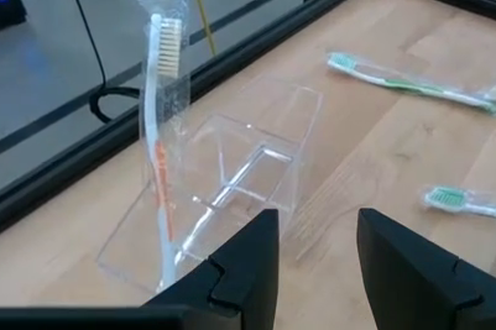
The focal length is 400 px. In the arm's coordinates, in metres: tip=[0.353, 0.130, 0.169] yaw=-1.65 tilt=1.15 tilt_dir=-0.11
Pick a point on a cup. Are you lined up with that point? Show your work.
Cup: at (233, 178)
Where the gripper would land if it went straight down: below the image
Gap right in the image ~ -0.039 m
Gap up in the image ~ 0.162 m
Image right, in the arm's axes = (cos(yaw), sin(yaw)) = (cos(-1.65), sin(-1.65)) = (-0.079, -0.997)
Image up, in the arm's axes = (-sin(yaw), cos(yaw)) = (0.997, -0.079)
Move = gap right * image right + gap up * image up = -0.039 * (-0.079, -0.997) + 0.162 * (0.997, -0.079) = (0.165, 0.026) m
Target = tip + move = (0.353, 0.130) + (0.165, 0.026) = (0.518, 0.156) m
Distance to move = sqrt(0.165**2 + 0.026**2) = 0.167 m
Lined up (within 0.02 m)? 0.167 >= 0.02, so no
